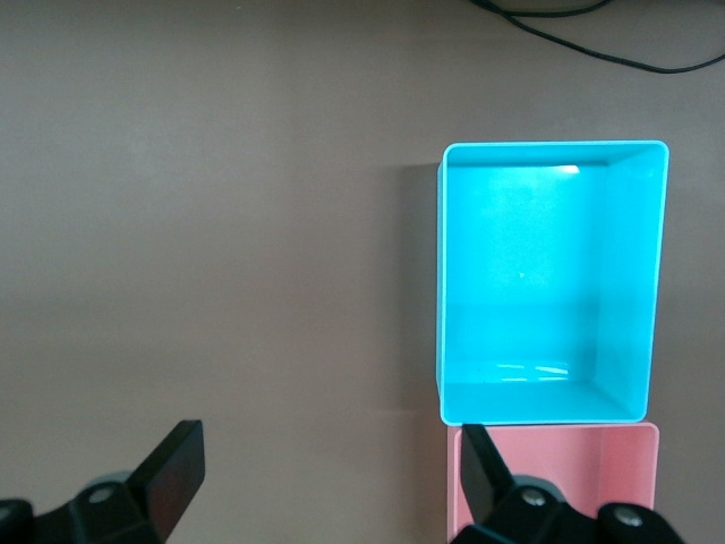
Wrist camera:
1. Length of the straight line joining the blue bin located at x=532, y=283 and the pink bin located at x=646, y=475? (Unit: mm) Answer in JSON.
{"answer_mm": 266}
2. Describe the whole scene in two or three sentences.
A bright blue rectangular bin and a pink bin sit next to each other on a plain grayish surface. Black gripper fingers reach in from the bottom edge, one of them overlapping the pink bin. A thin black cable curves across the top right.
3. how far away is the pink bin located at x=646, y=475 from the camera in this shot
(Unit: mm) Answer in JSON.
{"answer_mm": 527}
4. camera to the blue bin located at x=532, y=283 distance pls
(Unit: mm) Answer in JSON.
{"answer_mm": 584}
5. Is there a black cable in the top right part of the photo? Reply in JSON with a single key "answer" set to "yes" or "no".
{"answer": "yes"}
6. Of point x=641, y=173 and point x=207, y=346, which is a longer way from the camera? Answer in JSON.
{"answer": "point x=207, y=346"}
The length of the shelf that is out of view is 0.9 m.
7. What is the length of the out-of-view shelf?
The shelf is 0.9 m long.
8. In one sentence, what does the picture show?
It shows a view from above of two empty-looking plastic bins, one blue and one pink, on a grayish surface with black gripper fingers at the bottom and a black cable at the top.
